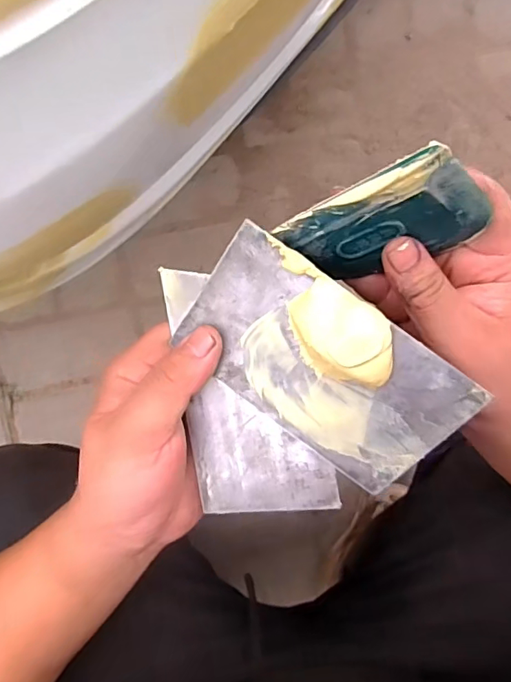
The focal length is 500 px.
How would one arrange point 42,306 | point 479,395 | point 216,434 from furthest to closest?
point 42,306 > point 216,434 > point 479,395

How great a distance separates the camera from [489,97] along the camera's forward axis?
0.797m

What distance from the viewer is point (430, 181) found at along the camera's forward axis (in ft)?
0.654

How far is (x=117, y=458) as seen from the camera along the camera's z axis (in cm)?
23.7

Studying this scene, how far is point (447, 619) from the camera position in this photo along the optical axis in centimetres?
41.5

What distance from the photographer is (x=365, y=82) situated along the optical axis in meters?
0.782

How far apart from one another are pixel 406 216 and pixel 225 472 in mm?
157

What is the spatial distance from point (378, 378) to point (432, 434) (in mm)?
39

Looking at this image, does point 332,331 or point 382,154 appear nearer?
point 332,331

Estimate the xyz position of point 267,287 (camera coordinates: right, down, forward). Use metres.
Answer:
(0.006, -0.025, 0.242)

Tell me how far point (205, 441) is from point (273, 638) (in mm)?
302

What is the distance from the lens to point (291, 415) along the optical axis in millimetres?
252

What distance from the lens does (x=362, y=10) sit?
769 mm

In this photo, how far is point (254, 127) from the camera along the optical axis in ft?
2.513

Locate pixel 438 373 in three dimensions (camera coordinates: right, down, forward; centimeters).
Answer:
(8.6, 1.6, 23.0)

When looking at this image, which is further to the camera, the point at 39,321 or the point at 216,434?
the point at 39,321

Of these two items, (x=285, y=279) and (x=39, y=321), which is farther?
(x=39, y=321)

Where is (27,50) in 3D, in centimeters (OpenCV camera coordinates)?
(-7.3, -9.3, 16.7)

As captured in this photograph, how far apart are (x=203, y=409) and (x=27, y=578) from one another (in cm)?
13.1

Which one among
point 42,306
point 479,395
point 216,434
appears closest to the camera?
point 479,395

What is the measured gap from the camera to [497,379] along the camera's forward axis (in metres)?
0.241

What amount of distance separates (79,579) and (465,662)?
323mm

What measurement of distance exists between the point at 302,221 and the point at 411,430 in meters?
0.112
